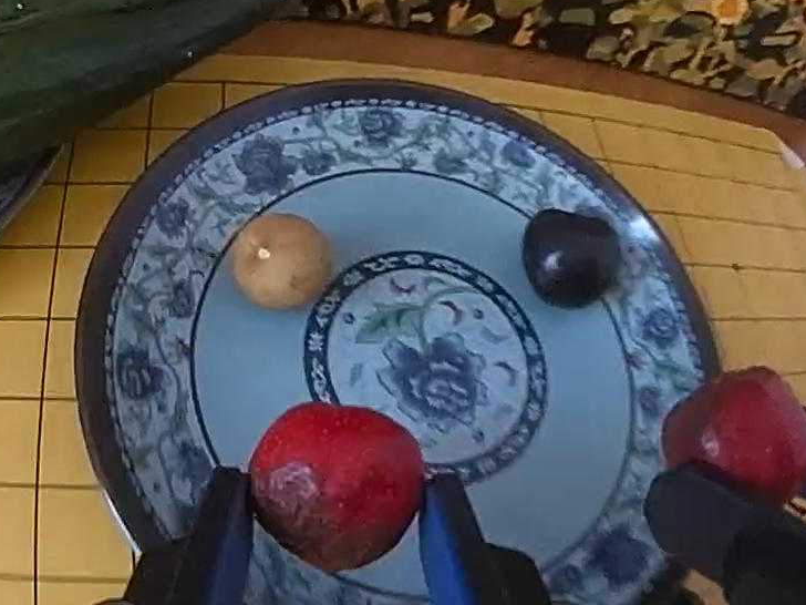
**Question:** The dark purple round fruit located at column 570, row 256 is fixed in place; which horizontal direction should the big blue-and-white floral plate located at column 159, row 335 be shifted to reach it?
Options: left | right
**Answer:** right

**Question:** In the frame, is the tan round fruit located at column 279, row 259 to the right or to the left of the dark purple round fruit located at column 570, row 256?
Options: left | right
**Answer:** left

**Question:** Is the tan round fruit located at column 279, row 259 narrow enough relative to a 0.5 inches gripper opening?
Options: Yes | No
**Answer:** No

